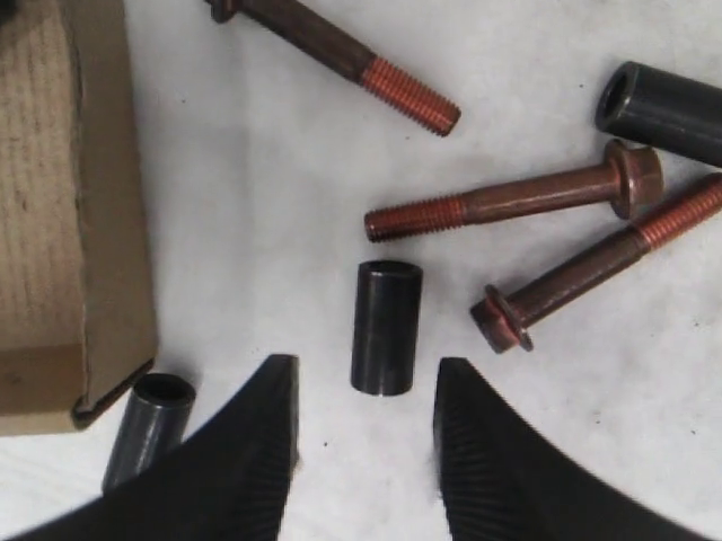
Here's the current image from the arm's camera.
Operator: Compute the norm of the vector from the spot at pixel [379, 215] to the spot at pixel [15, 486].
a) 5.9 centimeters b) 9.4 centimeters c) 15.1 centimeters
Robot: c
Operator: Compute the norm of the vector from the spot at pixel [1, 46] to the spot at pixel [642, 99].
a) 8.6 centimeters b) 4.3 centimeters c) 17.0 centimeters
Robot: c
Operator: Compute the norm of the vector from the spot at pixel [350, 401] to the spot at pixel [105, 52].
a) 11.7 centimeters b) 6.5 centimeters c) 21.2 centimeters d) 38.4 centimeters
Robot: a
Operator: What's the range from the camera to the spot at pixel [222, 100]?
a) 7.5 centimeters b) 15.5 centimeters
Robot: b
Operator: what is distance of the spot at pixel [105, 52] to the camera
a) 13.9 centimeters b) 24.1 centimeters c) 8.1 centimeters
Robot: a
